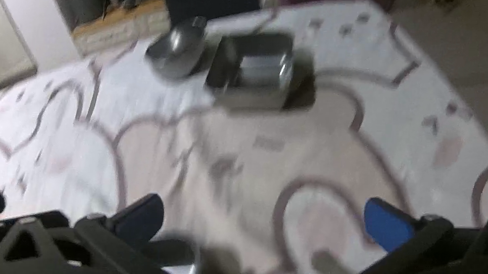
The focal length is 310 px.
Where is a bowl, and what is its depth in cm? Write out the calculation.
Location: (174, 55)
Endpoints: (155, 70), (204, 33)
Size in the image = sqrt((204 - 155)^2 + (70 - 33)^2) = 61 px
Real size: about 8.8 cm
Depth = focal length * real size / size in the image = 310 * 8.8 / 61 = 44.7 cm
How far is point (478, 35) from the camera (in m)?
1.707
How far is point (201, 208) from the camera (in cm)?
29.4
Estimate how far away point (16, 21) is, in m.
1.624
